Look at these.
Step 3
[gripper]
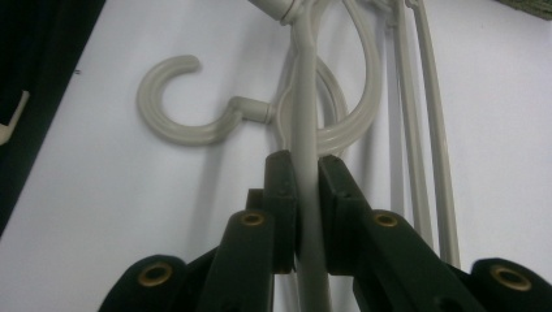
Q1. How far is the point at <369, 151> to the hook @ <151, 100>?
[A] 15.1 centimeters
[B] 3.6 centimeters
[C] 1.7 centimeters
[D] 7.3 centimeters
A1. [A]

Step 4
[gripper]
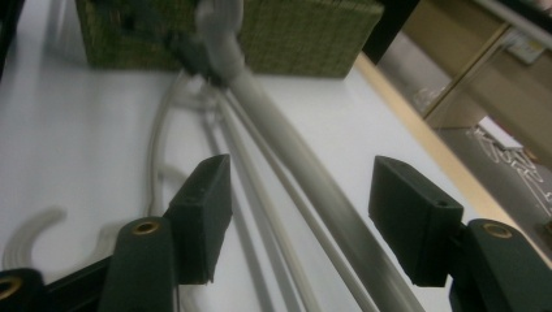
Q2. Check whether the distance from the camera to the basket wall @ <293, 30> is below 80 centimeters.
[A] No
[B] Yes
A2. [B]

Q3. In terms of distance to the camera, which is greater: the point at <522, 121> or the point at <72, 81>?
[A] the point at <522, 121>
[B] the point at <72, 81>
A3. [A]

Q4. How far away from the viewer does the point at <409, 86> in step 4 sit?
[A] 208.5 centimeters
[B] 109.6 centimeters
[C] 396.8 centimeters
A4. [A]

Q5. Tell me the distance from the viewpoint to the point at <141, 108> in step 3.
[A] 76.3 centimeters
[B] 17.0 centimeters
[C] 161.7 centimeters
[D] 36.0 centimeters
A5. [B]

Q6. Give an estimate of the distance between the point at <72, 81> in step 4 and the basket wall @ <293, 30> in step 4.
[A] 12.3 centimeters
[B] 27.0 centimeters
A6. [B]

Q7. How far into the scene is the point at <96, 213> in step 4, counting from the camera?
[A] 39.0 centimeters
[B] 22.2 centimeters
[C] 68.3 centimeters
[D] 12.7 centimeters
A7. [B]

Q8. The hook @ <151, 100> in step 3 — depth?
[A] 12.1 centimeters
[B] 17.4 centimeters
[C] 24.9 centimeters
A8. [B]

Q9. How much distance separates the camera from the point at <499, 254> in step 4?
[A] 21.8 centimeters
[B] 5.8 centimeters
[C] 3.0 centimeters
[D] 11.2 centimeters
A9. [B]

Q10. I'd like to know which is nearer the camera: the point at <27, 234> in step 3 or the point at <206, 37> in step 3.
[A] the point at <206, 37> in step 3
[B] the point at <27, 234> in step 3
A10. [B]

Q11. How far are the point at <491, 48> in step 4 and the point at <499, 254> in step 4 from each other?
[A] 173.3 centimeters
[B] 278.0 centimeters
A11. [A]

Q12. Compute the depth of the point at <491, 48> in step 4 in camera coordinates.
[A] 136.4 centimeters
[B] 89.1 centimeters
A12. [A]

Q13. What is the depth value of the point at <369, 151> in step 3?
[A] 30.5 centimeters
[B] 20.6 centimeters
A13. [B]

